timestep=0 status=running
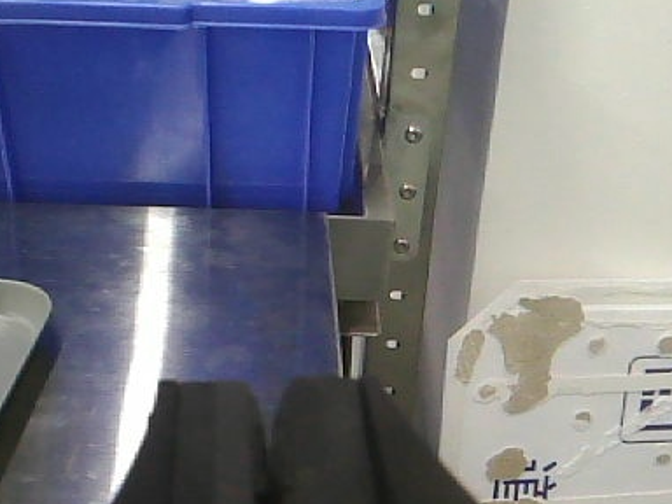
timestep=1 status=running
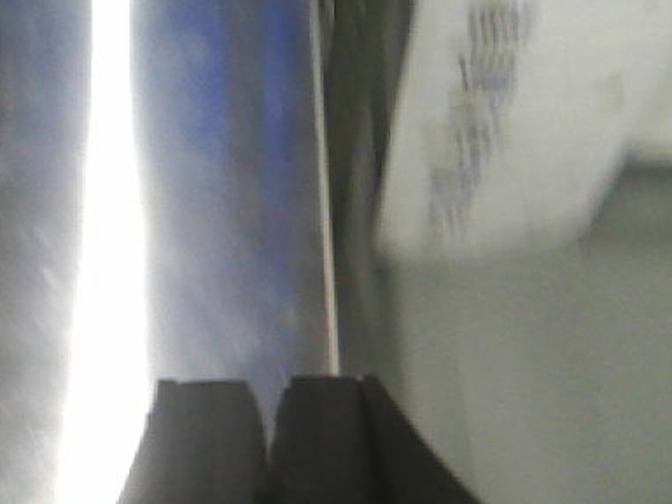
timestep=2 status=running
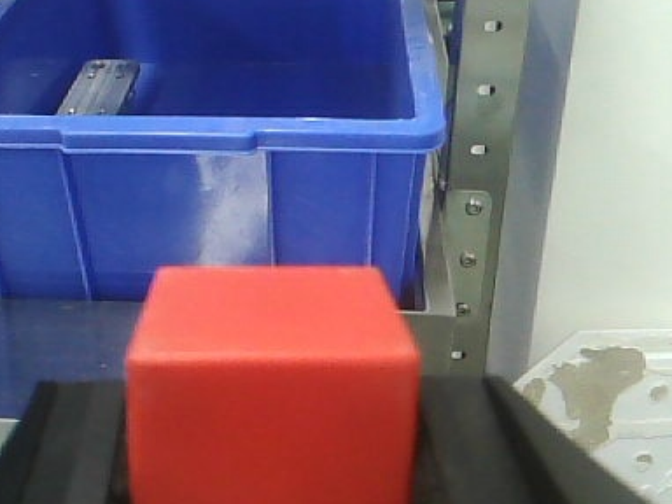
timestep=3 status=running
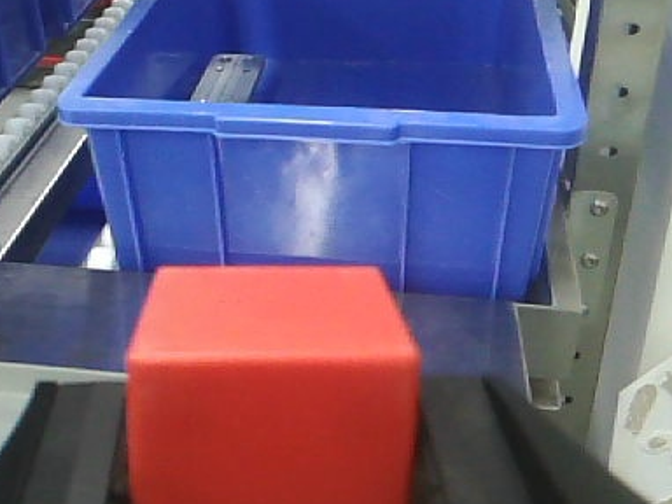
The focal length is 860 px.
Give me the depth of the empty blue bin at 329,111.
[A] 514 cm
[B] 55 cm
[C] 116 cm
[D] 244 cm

[B]

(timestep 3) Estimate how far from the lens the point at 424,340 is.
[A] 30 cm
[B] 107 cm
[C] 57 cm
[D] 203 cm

[C]

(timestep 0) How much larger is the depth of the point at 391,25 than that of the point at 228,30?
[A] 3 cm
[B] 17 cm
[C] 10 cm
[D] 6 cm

[B]

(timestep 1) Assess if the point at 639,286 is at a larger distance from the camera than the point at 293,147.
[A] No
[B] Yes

[B]

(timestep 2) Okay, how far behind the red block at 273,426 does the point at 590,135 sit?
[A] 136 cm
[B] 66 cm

[B]

